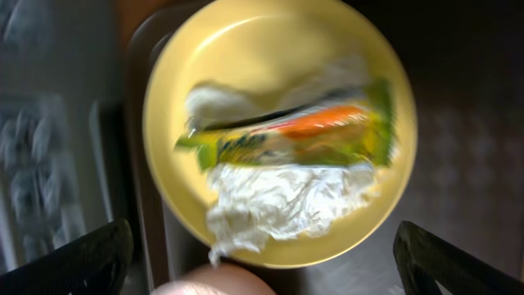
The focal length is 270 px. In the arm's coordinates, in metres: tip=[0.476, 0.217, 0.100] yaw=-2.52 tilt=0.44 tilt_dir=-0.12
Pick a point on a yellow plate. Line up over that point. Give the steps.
Yellow plate: pixel (251, 44)
Spot straight below the gripper: (306, 178)
Offset right in the image ≈ -0.041 m
Offset up in the image ≈ 0.094 m
Image right, in the arm's axes = (cos(yaw), sin(yaw)) = (cos(-2.52), sin(-2.52)) = (-0.813, -0.582)
Image up, in the arm's axes = (-sin(yaw), cos(yaw)) = (0.582, -0.813)
Move = offset right * image right + offset up * image up = -0.041 * (-0.813, -0.582) + 0.094 * (0.582, -0.813) = (0.088, -0.053) m
Goal = tip + move = (0.476, 0.217) + (0.088, -0.053) = (0.564, 0.164) m
Length of the move = sqrt(0.088^2 + (-0.053)^2) = 0.103 m
Lined up to begin with (within 0.02 m)? 0.103 >= 0.02, so no
